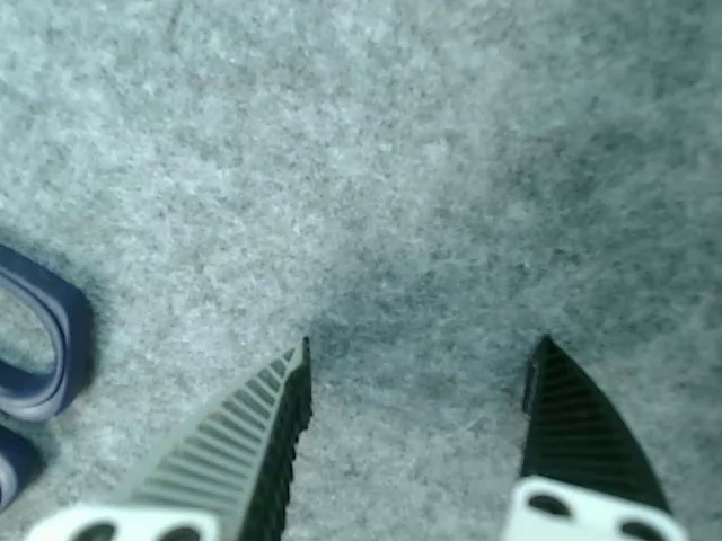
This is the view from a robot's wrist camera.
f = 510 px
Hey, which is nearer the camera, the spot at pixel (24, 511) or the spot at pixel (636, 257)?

The spot at pixel (636, 257), I think.

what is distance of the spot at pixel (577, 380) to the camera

4 inches or so.

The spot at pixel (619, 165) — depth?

Close to 5 inches.

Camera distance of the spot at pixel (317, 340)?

It's roughly 6 inches from the lens.

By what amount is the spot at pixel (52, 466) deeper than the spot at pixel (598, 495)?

Roughly 4 inches farther from the camera.

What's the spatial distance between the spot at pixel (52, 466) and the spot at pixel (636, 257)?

It's about 7 inches.

